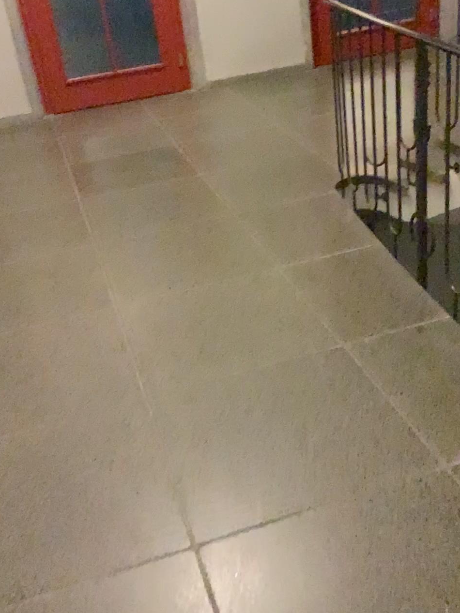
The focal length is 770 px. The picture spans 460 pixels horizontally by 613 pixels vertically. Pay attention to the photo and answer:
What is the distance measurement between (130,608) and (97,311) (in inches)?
57.2

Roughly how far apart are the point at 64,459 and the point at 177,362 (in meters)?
0.55

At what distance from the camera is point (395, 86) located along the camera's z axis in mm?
2974

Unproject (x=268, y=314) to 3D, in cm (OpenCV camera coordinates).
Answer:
(14, 3, 284)

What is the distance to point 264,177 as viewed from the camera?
13.8 feet

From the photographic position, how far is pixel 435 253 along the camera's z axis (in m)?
2.72

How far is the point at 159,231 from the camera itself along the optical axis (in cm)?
366

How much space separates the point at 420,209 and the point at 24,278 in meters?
1.71

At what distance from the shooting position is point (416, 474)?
2.02 metres

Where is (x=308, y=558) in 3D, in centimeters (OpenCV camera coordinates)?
(18, 59, 183)

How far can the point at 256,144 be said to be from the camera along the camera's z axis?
4734 millimetres

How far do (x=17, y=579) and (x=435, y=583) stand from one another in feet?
3.21

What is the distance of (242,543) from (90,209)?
252 cm

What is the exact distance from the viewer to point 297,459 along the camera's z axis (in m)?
2.14

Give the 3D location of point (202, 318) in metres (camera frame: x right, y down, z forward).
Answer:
(-0.10, 0.04, 2.88)

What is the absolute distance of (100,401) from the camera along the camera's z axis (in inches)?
98.5

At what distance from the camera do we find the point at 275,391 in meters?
2.43

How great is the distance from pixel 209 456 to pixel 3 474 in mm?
595
